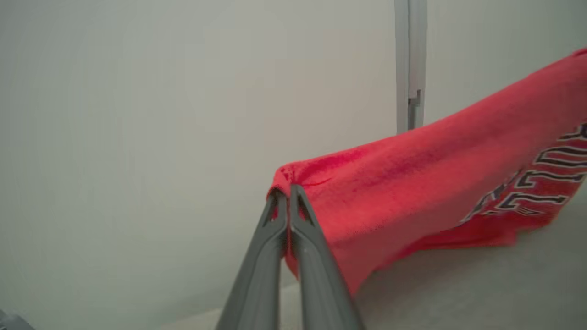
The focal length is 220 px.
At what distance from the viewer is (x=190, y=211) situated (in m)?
0.454

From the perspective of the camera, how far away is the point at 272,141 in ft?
1.444

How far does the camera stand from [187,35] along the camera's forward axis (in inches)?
13.67

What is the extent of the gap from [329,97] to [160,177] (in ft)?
1.164

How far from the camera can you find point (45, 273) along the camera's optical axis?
16.22 inches

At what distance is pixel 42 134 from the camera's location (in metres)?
0.342

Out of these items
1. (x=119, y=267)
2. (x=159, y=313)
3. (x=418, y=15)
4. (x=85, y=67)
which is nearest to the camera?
(x=85, y=67)

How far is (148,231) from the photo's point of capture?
17.50 inches

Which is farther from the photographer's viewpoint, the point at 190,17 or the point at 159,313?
the point at 159,313

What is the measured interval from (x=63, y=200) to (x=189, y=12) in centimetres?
39.0

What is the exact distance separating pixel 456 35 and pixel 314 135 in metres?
0.349

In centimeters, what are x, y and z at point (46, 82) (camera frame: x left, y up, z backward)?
(38.1, 14.2, -32.2)

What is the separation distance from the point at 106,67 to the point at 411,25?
0.530 m

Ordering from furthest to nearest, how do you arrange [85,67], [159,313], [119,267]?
[159,313], [119,267], [85,67]

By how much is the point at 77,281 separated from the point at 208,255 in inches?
10.30

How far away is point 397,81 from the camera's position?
452mm

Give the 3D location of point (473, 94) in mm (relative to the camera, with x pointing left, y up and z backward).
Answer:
(-406, 183, -498)

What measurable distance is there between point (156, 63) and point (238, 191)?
263 millimetres

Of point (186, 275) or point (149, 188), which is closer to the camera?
point (149, 188)

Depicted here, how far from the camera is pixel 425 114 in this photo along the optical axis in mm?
494

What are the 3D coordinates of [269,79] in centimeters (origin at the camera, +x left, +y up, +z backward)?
(4.4, 16.9, -39.8)

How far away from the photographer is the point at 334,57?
407mm

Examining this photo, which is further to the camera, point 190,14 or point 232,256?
point 232,256
